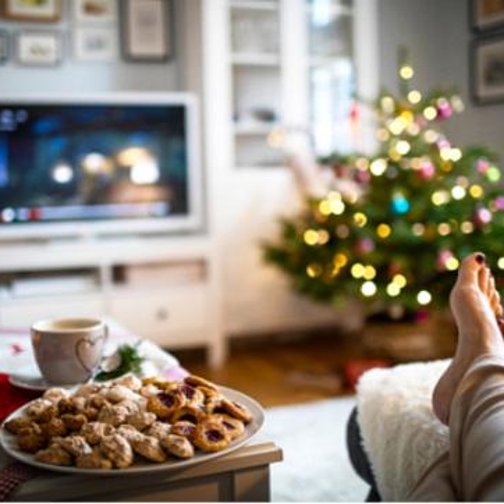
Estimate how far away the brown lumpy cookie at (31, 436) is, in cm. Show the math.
Edge pixels: (16, 439), (47, 439)
True size ≈ 3.6 cm
Apparent size = 47 − 16 = 31 px
Focal length ≈ 720 px
Distance = focal length × true size / apparent size = 720 × 3.6 / 31 = 83.6 cm
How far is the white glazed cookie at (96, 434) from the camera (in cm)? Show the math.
Edge pixels: (89, 443), (108, 424)
True size ≈ 3.1 cm
Apparent size = √((108 − 89)² + (443 − 424)²) = 27 px
Distance = focal length × true size / apparent size = 720 × 3.1 / 27 = 82.7 cm
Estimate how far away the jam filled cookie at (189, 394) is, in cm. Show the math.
Edge pixels: (169, 388), (204, 400)
True size ≈ 4.6 cm
Apparent size = √((204 − 169)² + (400 − 388)²) = 37 px
Distance = focal length × true size / apparent size = 720 × 4.6 / 37 = 89.5 cm
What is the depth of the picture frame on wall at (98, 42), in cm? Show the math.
Edge pixels: (73, 44), (118, 44)
True size ≈ 22.4 cm
Apparent size = 118 − 73 = 45 px
Distance = focal length × true size / apparent size = 720 × 22.4 / 45 = 358.4 cm
